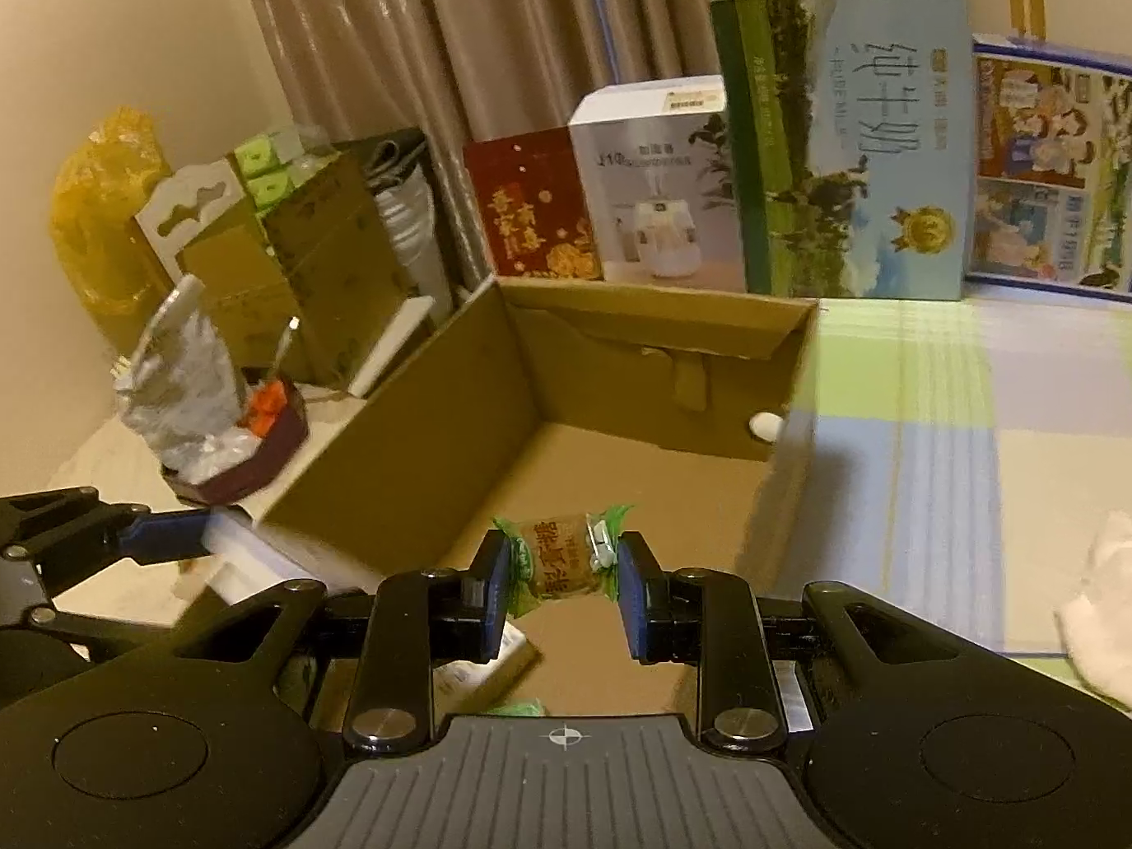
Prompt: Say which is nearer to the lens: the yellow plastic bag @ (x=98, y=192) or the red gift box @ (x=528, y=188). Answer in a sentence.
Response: That would be the red gift box.

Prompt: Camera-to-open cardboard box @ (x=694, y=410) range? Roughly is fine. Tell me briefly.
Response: About 39 centimetres from the camera.

